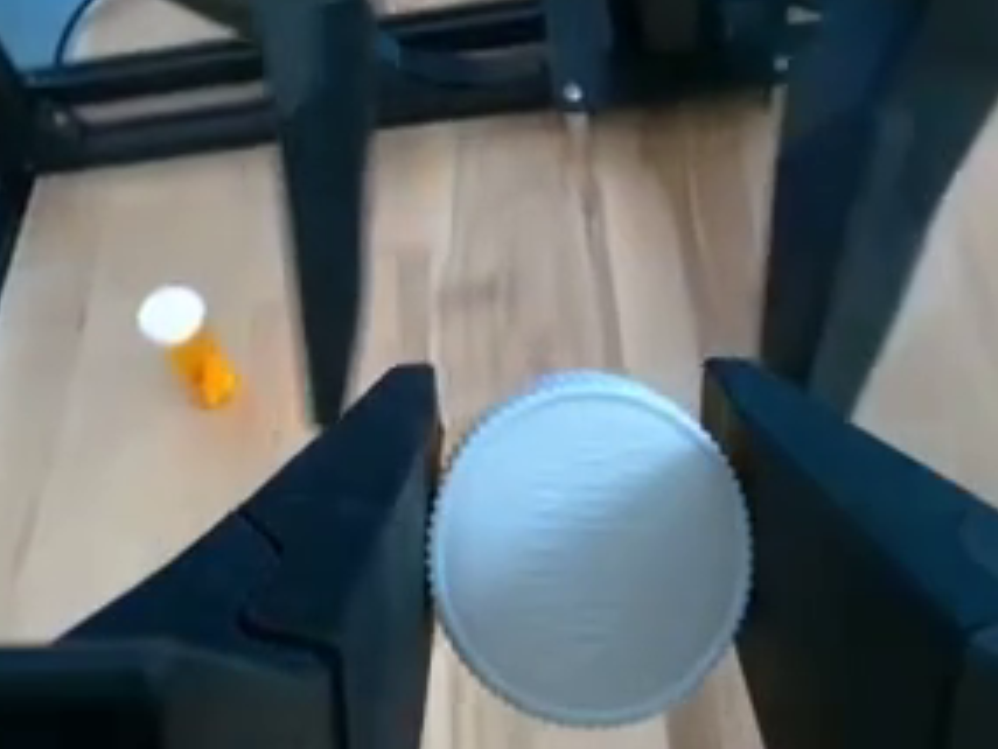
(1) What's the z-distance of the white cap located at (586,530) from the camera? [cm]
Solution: about 9 centimetres
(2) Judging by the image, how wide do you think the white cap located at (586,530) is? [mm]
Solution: about 26 millimetres
